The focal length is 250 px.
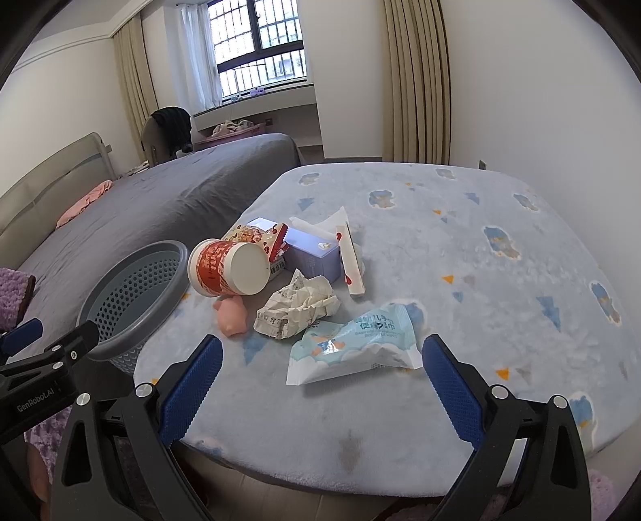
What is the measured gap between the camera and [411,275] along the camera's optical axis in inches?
11.22

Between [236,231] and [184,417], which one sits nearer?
[184,417]

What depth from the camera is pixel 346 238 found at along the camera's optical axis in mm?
286

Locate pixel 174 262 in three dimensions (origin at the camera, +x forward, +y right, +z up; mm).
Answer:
(432, -288, -1)

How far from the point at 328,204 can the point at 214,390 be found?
0.37 meters

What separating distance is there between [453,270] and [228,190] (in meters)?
0.72

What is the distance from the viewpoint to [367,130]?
1.81 m

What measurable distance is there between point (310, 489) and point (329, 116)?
7.153 feet

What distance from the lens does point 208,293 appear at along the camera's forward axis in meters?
0.27

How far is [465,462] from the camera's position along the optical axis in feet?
0.38

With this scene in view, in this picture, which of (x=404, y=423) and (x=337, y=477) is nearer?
(x=337, y=477)

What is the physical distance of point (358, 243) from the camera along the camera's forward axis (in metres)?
0.35

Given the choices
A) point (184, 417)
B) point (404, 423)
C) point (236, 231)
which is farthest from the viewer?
point (236, 231)

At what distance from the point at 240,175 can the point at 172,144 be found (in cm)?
152.4

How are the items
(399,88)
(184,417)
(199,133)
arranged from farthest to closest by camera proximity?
(199,133)
(399,88)
(184,417)

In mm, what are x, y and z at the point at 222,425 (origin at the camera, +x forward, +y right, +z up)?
(169, -87, -142)

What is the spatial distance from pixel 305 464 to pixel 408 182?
53.6cm

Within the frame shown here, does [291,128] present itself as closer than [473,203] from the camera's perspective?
No

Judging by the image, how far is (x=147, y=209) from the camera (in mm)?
587

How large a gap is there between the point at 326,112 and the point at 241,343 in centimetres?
204.8

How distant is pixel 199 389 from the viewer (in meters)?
0.08

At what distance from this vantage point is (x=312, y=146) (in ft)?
8.37

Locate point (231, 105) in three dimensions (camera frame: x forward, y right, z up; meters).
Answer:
(2.059, -0.905, 1.589)
